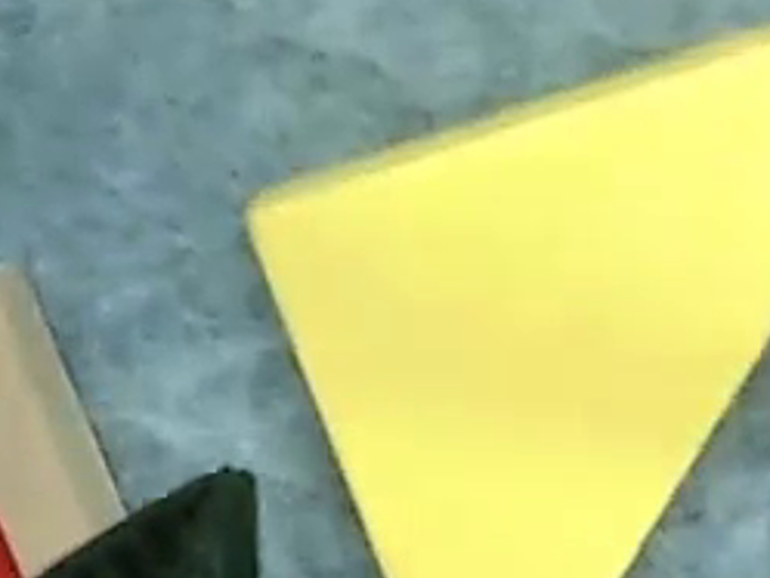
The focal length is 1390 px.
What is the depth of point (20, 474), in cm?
14.3
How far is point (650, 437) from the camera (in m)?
0.135
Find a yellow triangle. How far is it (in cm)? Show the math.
Pixel: (598, 310)
Edge pixels: (371, 158), (741, 389)
Apparent size = √((741 − 371)² + (389 − 158)²) = 436 px
Actual size ≈ 4.2 cm
Depth = focal length × actual size ÷ apparent size = 1390 × 4.2 ÷ 436 = 13.4 cm
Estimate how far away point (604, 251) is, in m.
0.130
